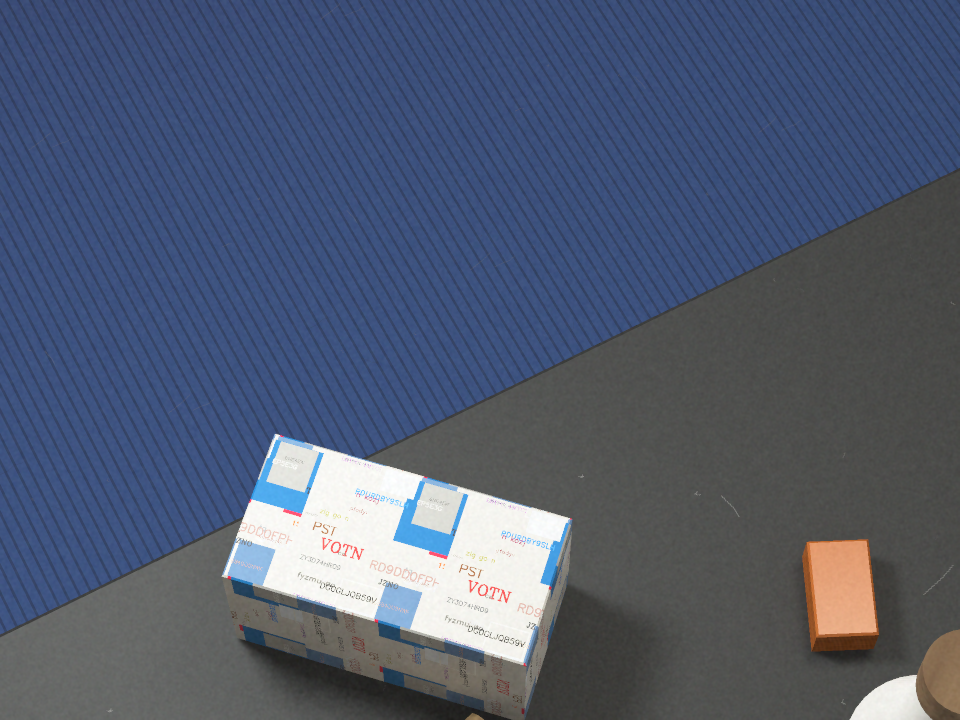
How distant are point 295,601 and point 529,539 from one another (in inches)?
3.80

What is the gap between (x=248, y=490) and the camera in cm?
201.3

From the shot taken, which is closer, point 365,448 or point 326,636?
point 326,636

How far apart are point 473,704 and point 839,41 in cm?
116.7

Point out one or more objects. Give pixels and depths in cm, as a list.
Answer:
- box (398,577): 107.2 cm

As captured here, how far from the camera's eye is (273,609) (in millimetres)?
1090

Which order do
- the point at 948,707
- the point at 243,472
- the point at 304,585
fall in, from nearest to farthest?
the point at 948,707 → the point at 304,585 → the point at 243,472

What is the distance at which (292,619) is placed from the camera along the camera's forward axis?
3.590ft

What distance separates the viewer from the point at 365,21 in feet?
7.173

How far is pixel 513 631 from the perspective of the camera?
106.2cm

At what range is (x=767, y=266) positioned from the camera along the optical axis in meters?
1.215

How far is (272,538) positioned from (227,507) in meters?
0.935

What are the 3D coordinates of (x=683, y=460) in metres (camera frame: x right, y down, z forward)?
(0.089, 0.044, 1.175)

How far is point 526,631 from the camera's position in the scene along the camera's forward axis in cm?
106.2

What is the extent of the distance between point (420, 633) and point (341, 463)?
80mm

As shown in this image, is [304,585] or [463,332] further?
[463,332]

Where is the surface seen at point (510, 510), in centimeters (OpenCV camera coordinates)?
(1.2, 6.1, 108.4)

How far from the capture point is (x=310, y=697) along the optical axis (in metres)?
1.130
